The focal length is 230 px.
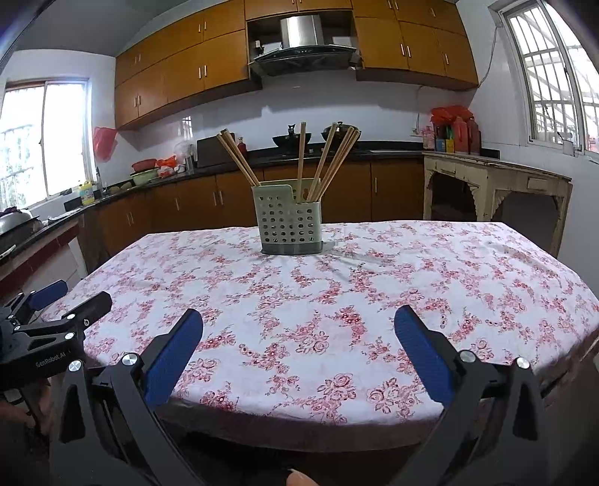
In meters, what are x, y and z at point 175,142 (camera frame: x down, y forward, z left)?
(-1.106, 2.097, 1.357)

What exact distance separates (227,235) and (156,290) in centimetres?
27.1

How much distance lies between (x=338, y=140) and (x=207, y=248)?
4.821ft

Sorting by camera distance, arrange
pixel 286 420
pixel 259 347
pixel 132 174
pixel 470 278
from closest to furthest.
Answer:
pixel 286 420, pixel 259 347, pixel 470 278, pixel 132 174

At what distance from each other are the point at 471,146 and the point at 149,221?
9.757 feet

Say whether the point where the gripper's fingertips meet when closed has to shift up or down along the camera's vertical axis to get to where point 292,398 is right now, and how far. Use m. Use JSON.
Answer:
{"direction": "down", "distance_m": 0.113}

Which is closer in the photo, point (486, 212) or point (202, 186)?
point (486, 212)

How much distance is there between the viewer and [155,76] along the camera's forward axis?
146.2 cm

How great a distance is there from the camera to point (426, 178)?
1.382m

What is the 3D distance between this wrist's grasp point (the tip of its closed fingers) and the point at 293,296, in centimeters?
21.7

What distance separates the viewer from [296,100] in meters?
1.847

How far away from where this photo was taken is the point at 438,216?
1.251 metres

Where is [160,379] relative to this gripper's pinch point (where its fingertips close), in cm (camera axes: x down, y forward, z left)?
(1.4, -6.6, 5.2)

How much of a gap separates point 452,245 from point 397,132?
184.7 cm

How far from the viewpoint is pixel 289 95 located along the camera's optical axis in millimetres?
1831

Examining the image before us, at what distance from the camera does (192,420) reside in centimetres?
19.4

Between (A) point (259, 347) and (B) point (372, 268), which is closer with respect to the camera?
(A) point (259, 347)

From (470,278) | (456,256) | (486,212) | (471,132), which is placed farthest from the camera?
(471,132)

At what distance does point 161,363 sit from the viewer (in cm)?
6.7

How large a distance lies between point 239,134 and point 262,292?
2.076 metres

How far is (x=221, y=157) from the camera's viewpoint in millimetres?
2055

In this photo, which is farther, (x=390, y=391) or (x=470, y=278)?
(x=470, y=278)

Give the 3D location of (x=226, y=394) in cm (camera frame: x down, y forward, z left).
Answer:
(15.3, 18.9, 7.4)

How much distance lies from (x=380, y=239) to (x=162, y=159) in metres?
2.481

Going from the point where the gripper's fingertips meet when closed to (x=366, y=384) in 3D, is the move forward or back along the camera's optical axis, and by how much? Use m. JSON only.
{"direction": "forward", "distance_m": 0.061}

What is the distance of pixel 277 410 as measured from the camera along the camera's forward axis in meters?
0.174

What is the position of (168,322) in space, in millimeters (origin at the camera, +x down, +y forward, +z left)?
(119, 293, 197)
